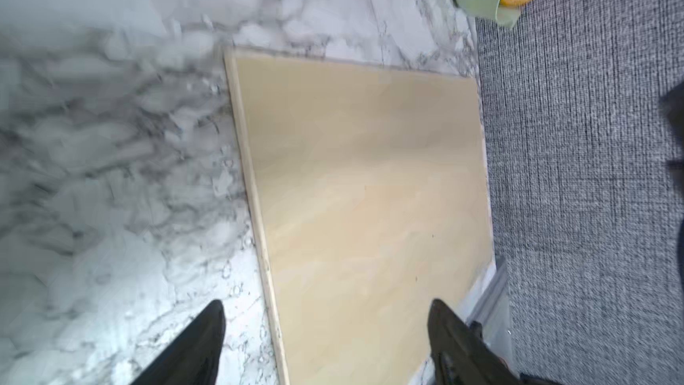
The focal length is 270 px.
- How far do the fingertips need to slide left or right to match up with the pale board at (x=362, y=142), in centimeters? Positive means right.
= 3.7
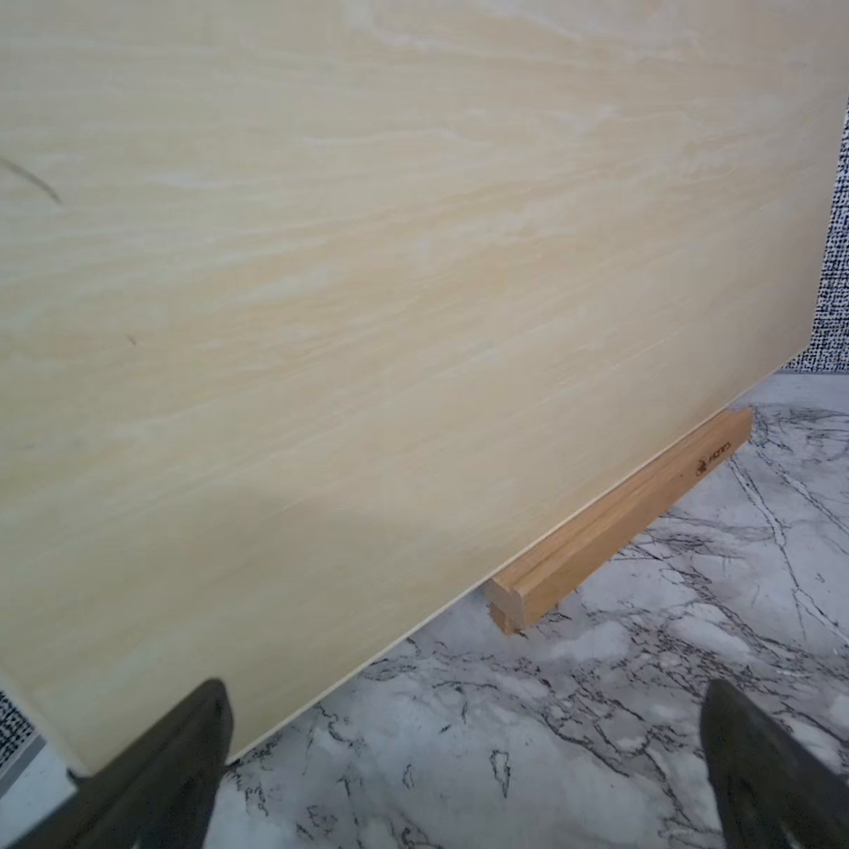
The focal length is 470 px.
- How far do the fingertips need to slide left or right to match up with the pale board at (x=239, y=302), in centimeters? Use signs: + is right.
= -5.2
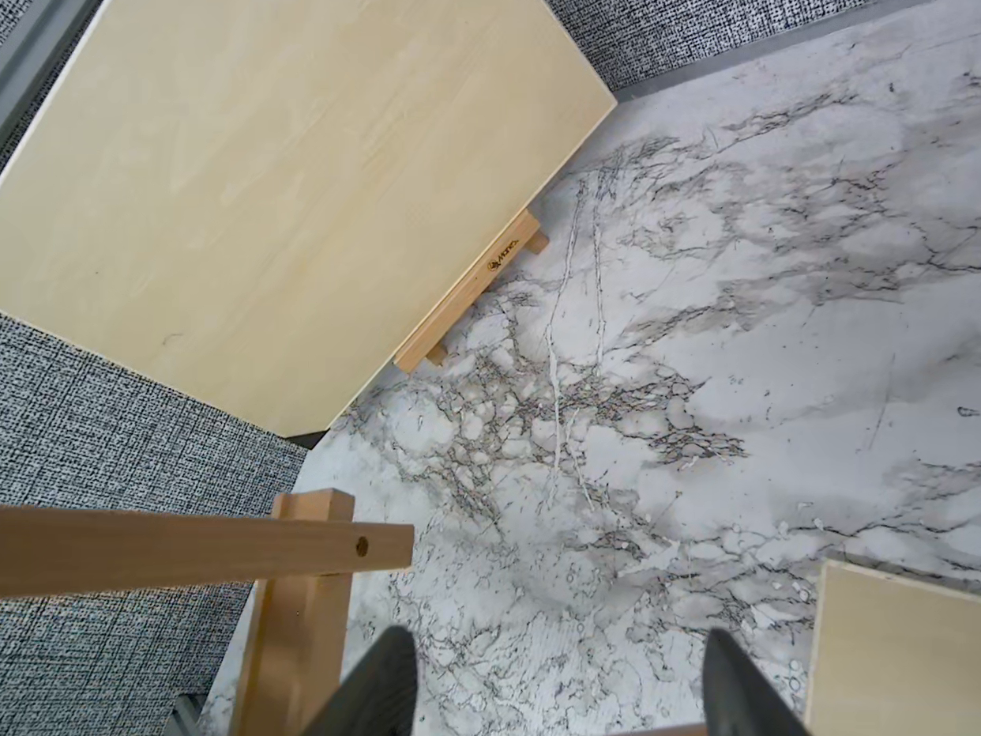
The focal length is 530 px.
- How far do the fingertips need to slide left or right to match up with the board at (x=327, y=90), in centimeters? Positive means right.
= -17.9
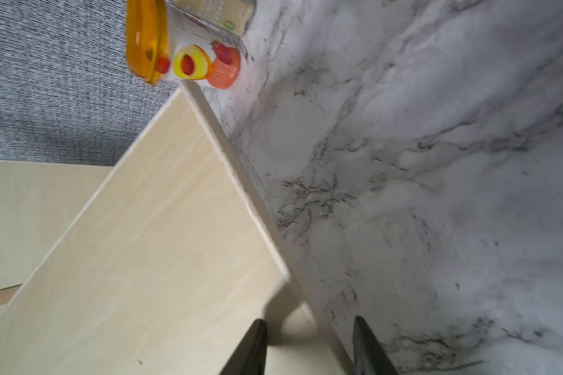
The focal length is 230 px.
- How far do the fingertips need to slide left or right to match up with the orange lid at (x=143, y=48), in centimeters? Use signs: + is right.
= -17.8
